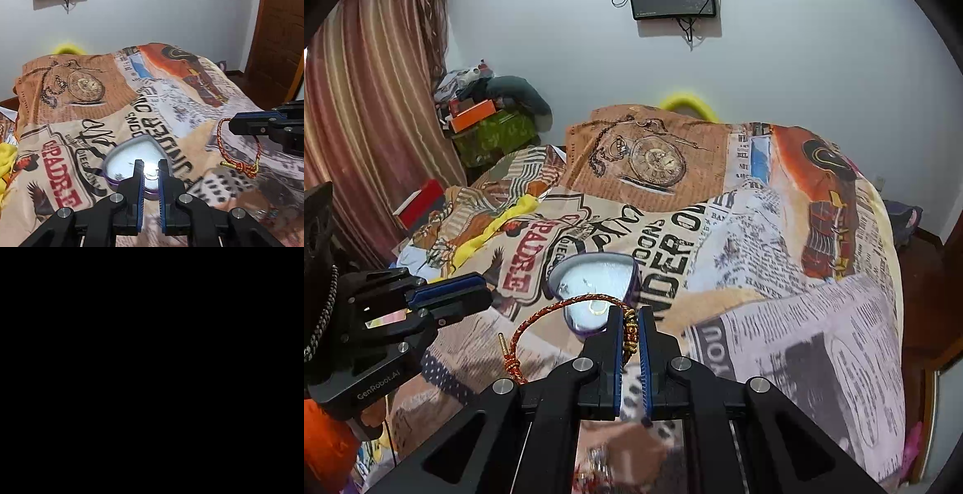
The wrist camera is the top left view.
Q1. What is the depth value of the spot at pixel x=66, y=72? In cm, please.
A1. Depth: 48.1 centimeters.

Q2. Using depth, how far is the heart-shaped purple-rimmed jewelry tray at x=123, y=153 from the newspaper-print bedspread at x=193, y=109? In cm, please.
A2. About 19.6 centimeters apart.

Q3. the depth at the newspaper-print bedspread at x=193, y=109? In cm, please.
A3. Approximately 37.5 centimeters.

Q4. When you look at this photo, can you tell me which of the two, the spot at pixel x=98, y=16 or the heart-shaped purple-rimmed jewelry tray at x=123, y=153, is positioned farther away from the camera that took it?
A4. My answer is the spot at pixel x=98, y=16.

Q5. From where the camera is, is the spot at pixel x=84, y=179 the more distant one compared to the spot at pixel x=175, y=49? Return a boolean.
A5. false

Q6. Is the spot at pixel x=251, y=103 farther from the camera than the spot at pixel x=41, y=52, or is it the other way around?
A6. The spot at pixel x=41, y=52 is further.

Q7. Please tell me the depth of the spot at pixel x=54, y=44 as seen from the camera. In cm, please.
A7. 104.9 centimeters.

